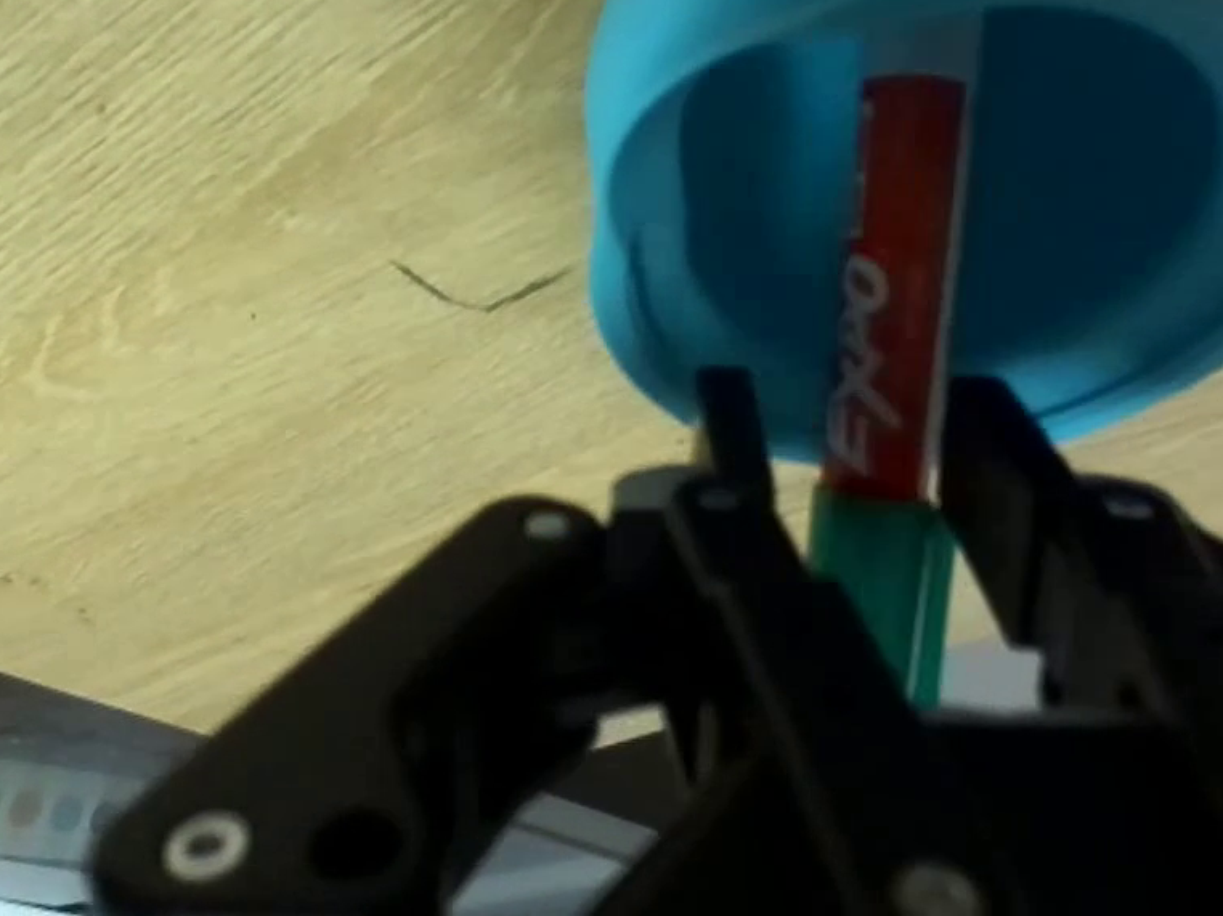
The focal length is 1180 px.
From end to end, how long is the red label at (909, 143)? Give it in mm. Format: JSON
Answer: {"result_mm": 58}
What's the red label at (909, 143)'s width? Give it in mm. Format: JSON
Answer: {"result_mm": 14}
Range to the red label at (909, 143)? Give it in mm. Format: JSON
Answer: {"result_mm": 161}
